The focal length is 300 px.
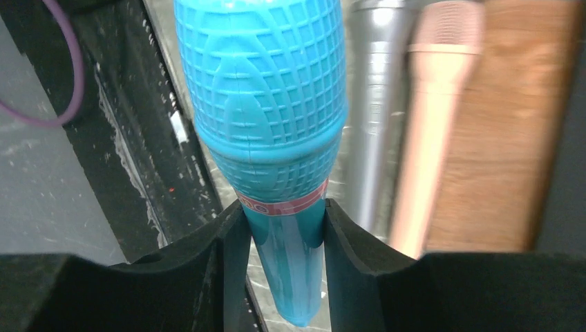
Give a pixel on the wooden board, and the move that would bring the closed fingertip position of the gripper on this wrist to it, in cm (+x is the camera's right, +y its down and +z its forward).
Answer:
(525, 138), offset (19.8, -4.1, 10.1)

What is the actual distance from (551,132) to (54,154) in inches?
18.11

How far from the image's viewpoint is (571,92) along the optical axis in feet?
0.72

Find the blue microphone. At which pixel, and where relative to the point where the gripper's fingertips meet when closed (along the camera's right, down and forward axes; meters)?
(269, 104), offset (-0.001, -0.033, -0.077)

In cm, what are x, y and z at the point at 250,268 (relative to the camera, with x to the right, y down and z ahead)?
(-5.2, 11.2, 32.3)

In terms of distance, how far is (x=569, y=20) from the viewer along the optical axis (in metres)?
0.23

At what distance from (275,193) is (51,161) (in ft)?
1.06

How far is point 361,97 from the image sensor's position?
23.9 centimetres

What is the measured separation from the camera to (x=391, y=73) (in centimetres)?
22.5

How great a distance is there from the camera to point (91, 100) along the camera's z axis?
27.9 cm

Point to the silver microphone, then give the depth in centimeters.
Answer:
[370, 104], 23.5 centimeters

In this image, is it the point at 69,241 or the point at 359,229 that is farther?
the point at 69,241

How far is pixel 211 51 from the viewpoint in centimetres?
6.8

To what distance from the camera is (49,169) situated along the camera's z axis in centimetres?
30.5

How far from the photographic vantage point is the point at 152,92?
278 mm

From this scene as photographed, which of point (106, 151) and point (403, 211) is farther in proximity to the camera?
point (106, 151)

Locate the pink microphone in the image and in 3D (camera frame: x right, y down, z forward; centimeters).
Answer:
(432, 104), at (10.2, -4.6, 22.7)

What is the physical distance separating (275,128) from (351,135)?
0.649 feet

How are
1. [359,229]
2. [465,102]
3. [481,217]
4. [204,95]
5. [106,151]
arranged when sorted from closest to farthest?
[204,95] < [359,229] < [465,102] < [481,217] < [106,151]

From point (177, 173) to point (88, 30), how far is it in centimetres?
15.0

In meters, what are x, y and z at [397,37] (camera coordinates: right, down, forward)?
(0.071, -0.091, 0.213)
